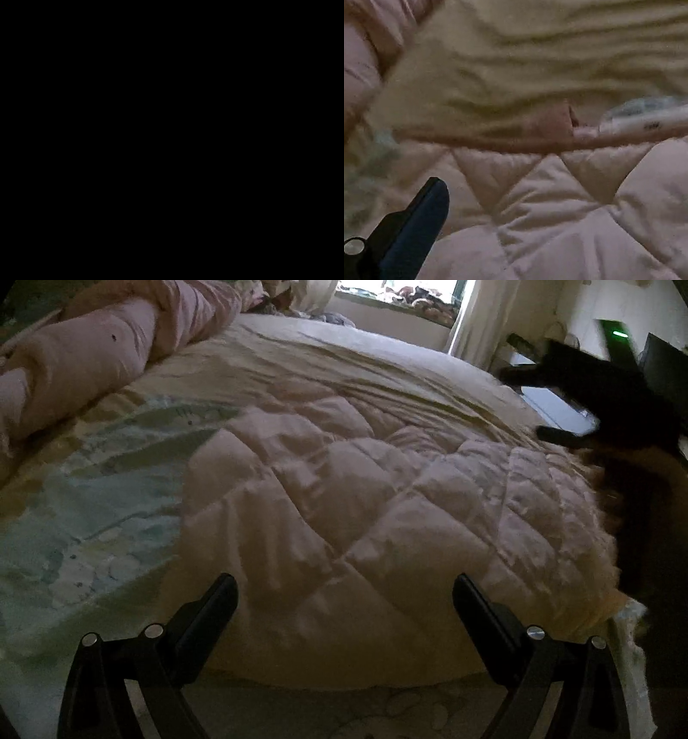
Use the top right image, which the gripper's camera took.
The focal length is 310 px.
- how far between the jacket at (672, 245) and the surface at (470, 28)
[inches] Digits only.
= 24.1
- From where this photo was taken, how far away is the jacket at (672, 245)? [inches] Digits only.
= 5.7
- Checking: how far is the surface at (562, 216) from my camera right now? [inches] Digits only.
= 7.8
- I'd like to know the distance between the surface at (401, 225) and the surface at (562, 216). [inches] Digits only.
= 5.1
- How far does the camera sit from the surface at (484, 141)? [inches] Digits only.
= 11.0
